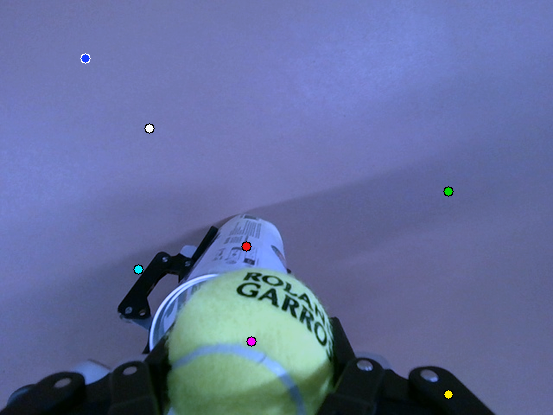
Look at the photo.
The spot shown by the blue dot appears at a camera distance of 315 millimeters.
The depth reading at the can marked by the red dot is 232 millimeters.
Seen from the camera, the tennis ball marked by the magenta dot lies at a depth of 110 millimeters.
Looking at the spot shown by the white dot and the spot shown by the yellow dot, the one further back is the spot shown by the white dot.
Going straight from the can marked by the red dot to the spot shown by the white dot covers 183 millimeters.
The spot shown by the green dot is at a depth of 381 millimeters.
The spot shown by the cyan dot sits 359 millimeters from the camera.
